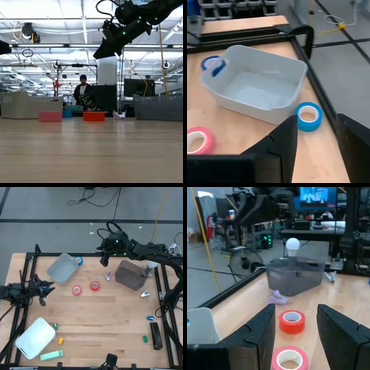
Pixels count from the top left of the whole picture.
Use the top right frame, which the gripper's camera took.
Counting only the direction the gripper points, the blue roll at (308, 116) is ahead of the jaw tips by 0.224 metres.
